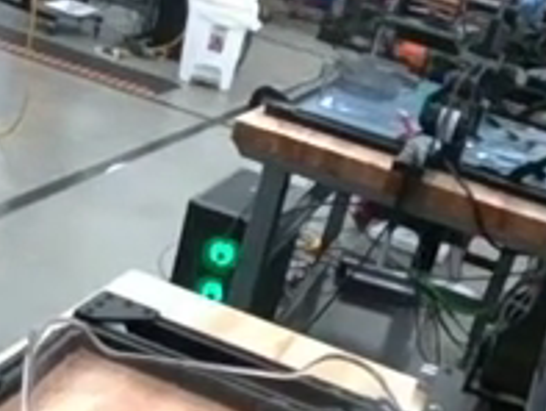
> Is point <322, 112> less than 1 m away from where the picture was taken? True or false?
False.
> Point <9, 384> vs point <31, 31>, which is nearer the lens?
Point <9, 384>.
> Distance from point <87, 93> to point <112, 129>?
0.58 m.
